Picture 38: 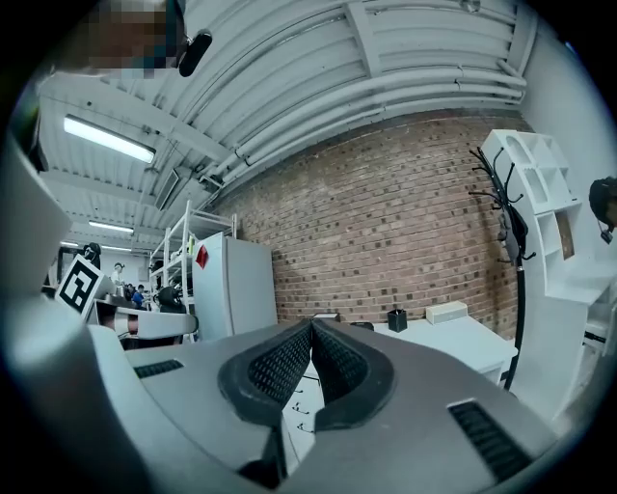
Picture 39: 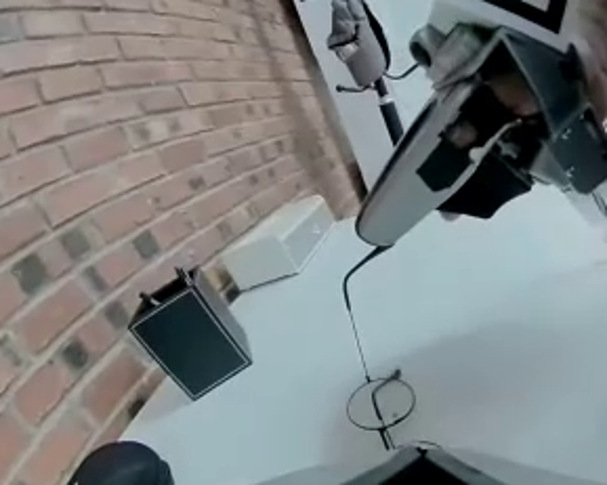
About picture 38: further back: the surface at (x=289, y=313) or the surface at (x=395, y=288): the surface at (x=289, y=313)
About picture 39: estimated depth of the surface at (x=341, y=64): 115.1 centimetres
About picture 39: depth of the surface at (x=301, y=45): 128.6 centimetres
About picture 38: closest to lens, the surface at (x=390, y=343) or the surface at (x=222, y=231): the surface at (x=390, y=343)
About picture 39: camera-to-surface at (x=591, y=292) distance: 19.6 centimetres
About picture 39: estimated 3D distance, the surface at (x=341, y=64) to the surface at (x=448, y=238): 98.3 centimetres
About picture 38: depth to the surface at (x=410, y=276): 91.8 centimetres
